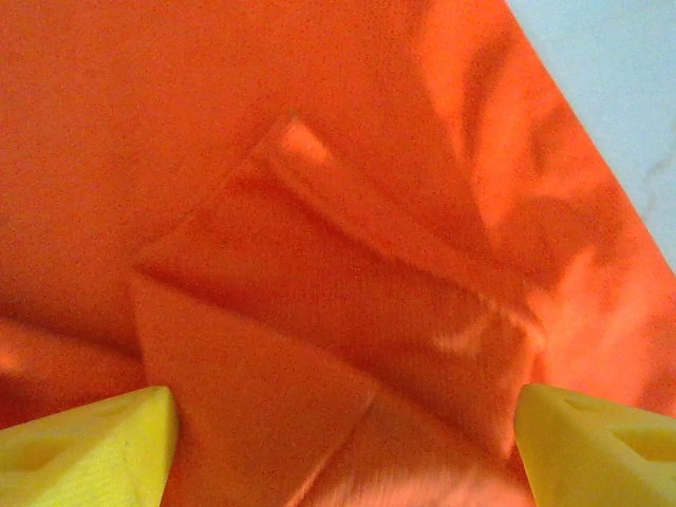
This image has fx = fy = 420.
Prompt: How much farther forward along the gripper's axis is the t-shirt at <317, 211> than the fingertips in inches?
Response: 1.5 in

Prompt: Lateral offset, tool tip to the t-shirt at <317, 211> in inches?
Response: 0.3 in to the left

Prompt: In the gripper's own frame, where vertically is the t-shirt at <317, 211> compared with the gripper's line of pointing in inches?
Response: 1.3 in up

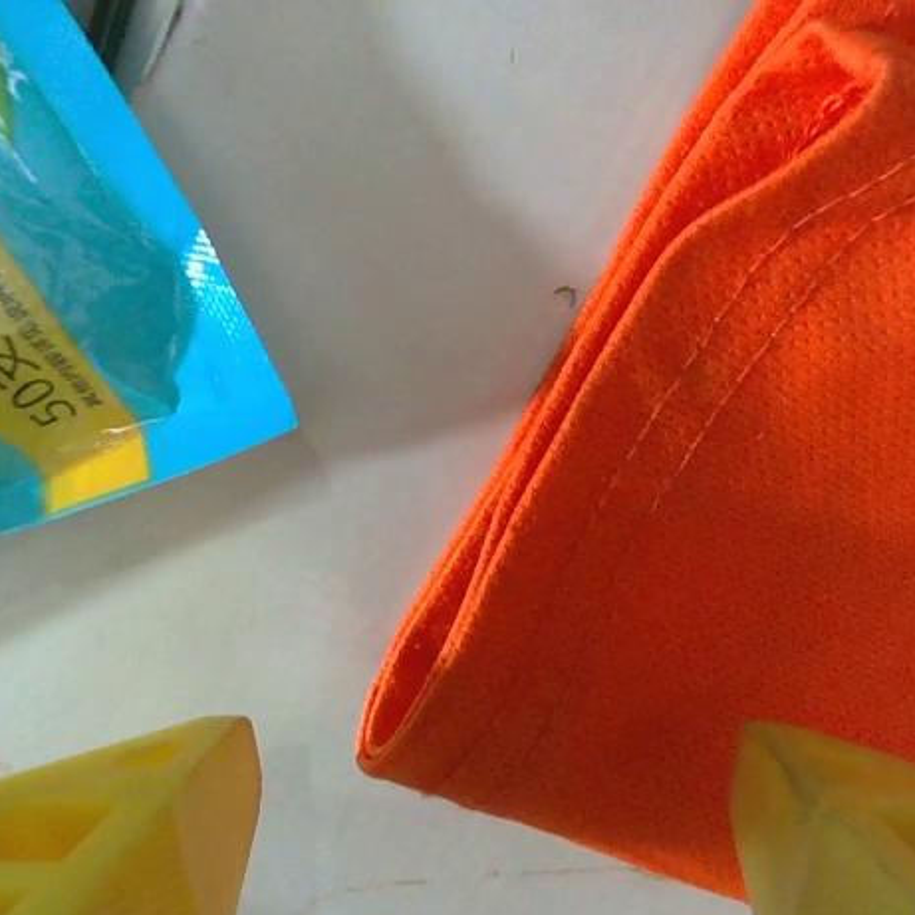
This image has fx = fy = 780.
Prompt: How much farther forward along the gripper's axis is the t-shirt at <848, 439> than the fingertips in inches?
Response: 0.6 in

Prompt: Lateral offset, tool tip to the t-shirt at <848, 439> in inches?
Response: 1.6 in to the right

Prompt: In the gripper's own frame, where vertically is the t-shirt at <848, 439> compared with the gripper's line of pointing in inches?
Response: 1.4 in up

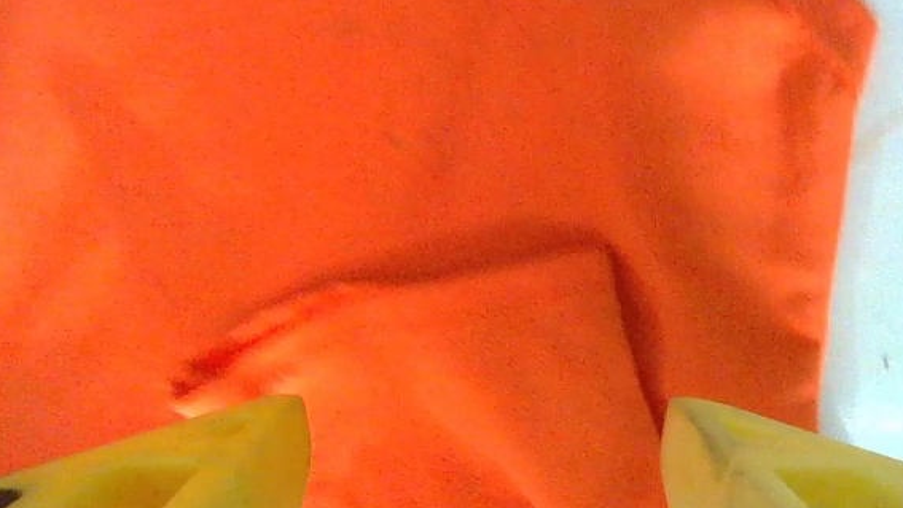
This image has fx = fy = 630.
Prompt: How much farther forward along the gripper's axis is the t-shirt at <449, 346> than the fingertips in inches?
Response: 3.2 in

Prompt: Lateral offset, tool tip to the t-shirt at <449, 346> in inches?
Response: 0.4 in to the left

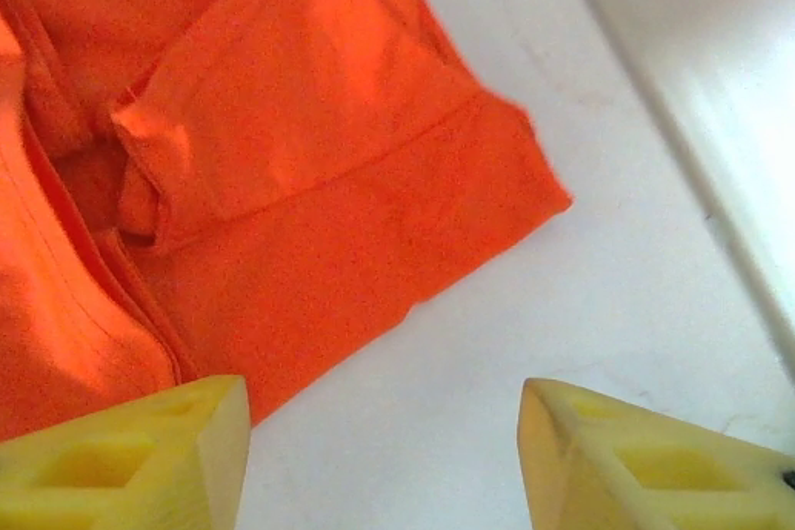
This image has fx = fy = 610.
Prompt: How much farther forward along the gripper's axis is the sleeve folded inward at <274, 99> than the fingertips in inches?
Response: 7.7 in

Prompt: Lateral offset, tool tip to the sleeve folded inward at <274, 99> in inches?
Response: 2.0 in to the left

